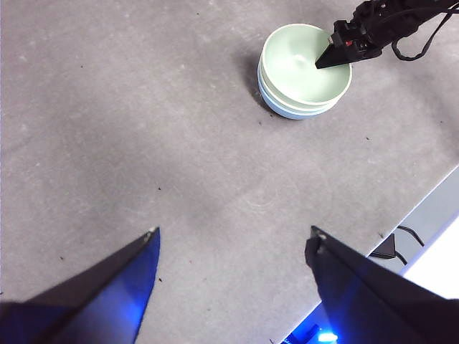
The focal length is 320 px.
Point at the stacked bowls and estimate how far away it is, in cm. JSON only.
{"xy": [303, 72], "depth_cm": 53.7}
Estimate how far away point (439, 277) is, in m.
0.50
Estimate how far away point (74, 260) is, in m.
0.41
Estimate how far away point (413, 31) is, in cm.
40.4
